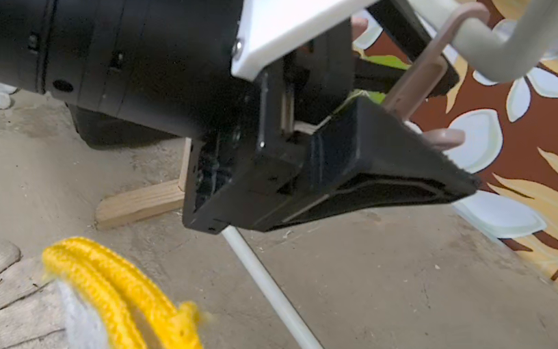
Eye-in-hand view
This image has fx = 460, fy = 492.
### Looking at this photo, is the spot at (223, 5) farther from the camera than the spot at (374, 287)?
no

### Along the viewing direction, how far away is the spot at (139, 105) (centimetres)? No need to be exact.
Looks like 14 centimeters.

### hey which is further back, the spot at (296, 113) or the spot at (3, 185)
It's the spot at (3, 185).

